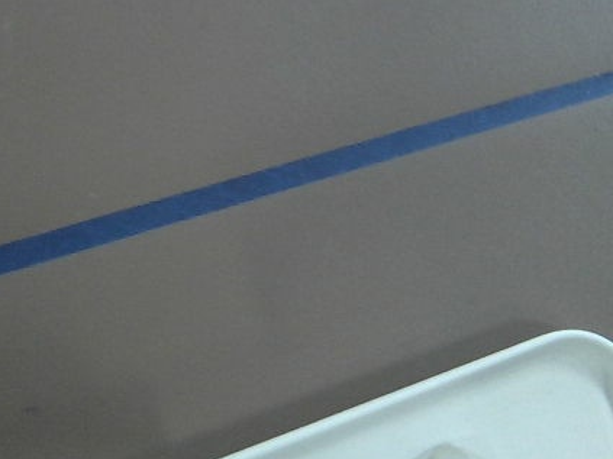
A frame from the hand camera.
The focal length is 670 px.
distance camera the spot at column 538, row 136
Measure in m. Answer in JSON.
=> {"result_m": 0.29}
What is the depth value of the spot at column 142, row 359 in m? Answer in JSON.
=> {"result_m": 0.23}
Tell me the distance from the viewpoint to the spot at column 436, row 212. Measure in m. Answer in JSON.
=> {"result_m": 0.27}
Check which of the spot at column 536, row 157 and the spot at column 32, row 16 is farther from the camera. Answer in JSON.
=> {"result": "spot at column 536, row 157"}
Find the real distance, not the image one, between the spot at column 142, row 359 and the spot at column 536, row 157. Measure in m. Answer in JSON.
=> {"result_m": 0.18}
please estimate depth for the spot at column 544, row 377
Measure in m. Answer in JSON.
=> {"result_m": 0.27}
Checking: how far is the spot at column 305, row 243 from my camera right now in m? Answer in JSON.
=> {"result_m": 0.25}
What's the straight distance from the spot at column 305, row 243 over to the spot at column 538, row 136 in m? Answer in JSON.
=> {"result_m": 0.11}
